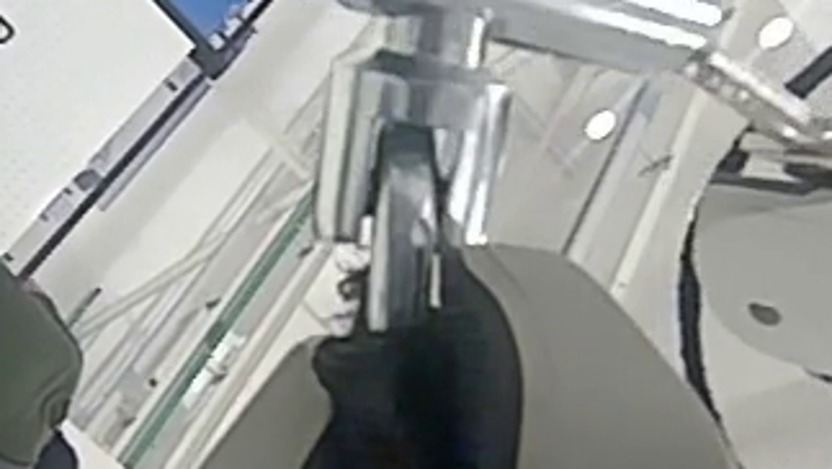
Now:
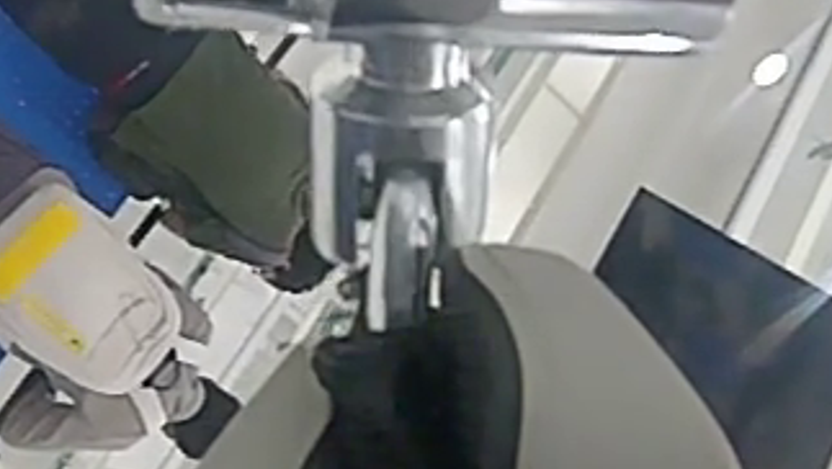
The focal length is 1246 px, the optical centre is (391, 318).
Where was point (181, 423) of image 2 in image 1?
out of view
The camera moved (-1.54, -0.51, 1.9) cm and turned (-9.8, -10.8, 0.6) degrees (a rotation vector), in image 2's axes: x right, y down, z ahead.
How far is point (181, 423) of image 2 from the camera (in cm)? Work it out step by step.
Same point in image 1: out of view, so can't triangulate
Estimated depth ~ 254.6 cm
